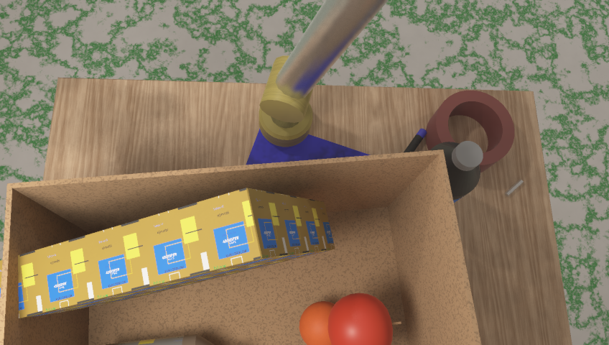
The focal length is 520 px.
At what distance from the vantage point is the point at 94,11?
5.779 ft

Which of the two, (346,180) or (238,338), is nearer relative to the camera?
(346,180)

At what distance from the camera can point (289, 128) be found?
27.29 inches

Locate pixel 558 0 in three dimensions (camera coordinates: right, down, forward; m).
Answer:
(0.945, -0.641, 1.928)

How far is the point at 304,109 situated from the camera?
612 millimetres

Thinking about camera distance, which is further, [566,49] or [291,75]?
[566,49]

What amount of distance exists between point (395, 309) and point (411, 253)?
97 millimetres

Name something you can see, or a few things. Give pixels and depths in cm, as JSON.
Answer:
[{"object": "box", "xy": [171, 251], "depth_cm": 40.5}, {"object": "ball", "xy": [316, 323], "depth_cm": 59.8}]

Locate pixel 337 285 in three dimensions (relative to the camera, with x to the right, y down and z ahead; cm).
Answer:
(4.3, 14.6, 66.8)

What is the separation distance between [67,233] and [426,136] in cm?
48.4

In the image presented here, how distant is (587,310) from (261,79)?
1259mm

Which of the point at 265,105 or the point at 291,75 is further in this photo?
the point at 265,105

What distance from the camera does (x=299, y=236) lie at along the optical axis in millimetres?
466

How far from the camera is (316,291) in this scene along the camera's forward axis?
2.178 feet

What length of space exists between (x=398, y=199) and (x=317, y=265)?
0.445 feet

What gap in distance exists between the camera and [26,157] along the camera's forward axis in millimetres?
1593

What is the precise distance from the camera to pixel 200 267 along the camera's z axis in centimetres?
39.5

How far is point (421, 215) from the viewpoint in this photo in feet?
1.859
